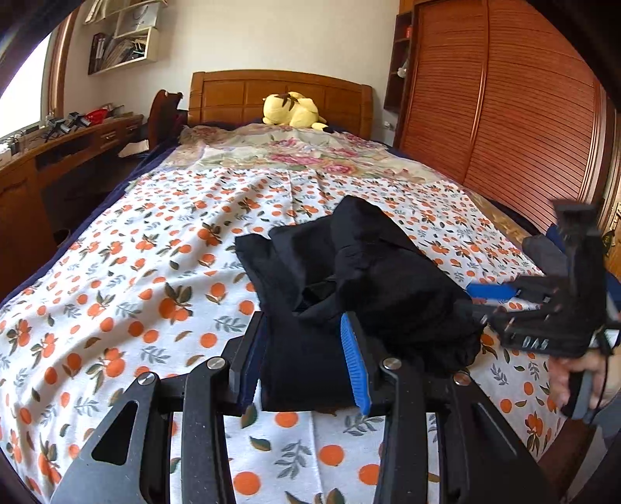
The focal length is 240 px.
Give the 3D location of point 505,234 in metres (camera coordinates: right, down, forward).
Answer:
(0.628, -0.084, 0.551)

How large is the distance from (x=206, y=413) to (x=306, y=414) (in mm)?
149

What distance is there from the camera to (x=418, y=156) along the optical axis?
4.572 feet

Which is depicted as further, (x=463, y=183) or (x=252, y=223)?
(x=463, y=183)

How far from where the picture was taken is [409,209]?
0.592m

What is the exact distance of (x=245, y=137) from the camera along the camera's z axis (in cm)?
117.0

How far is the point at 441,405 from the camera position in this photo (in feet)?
0.192

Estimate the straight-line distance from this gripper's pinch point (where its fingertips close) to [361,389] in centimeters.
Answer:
6.4

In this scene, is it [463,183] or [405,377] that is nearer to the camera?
[405,377]

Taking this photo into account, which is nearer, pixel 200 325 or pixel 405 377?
pixel 405 377

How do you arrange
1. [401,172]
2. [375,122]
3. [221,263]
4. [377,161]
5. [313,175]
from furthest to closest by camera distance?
[375,122] > [377,161] > [401,172] > [313,175] > [221,263]

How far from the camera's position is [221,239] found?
37.4 cm

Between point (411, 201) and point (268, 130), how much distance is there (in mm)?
1002

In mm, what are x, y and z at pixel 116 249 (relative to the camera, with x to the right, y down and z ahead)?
(-327, -20, 321)

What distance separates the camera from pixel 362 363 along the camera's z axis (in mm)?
77

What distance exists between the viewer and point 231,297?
280 millimetres

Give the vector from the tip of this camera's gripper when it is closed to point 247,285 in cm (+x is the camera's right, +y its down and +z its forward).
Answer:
(-7.3, -0.4, 16.6)

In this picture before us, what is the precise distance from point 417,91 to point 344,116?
2.036ft

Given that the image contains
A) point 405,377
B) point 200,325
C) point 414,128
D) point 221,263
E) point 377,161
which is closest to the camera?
point 405,377

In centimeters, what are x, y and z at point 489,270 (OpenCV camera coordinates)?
(39.7, 1.9, 40.3)

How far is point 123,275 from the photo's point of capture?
28.1 centimetres

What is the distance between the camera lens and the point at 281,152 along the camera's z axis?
98.6 cm

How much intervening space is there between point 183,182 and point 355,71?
171.7 cm

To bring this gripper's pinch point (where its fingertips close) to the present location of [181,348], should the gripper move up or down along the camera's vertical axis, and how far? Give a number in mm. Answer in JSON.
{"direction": "down", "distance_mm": 55}

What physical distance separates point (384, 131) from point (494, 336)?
2.036 meters

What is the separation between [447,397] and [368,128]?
207.4 cm

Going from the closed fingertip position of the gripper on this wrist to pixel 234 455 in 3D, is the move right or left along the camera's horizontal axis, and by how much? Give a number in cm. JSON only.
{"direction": "left", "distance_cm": 5.3}
